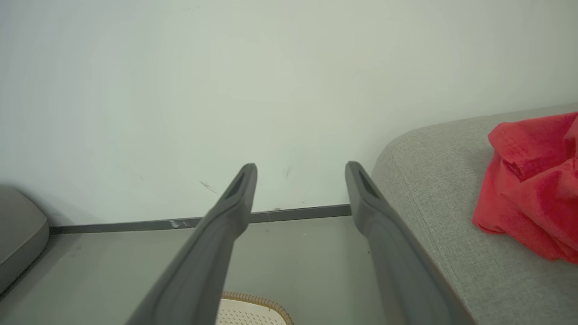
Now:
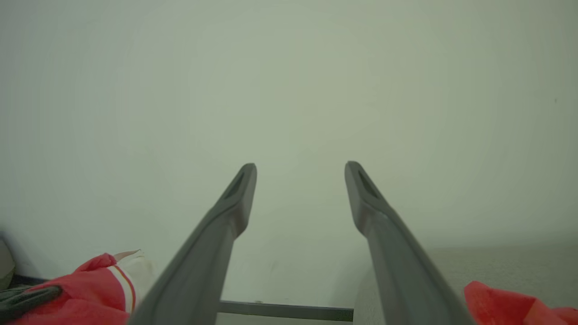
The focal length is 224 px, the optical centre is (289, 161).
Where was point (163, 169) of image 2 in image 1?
[155, 90]
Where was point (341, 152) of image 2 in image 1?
[344, 32]
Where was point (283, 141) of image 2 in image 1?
[277, 30]
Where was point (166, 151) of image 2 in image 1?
[153, 67]
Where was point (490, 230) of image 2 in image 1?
[507, 103]
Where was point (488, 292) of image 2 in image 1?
[516, 125]
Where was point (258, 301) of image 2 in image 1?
[277, 208]
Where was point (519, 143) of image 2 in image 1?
out of view
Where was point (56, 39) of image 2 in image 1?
out of view
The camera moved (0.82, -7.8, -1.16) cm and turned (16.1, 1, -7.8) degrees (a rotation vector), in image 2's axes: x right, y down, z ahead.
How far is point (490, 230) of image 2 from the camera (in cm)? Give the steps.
In image 1: (507, 103)
Lens distortion: too large to triangulate
Estimated depth ≈ 45.4 cm
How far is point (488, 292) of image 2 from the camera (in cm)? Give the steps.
In image 1: (516, 125)
Lens distortion: too large to triangulate
Estimated depth ≈ 21.0 cm
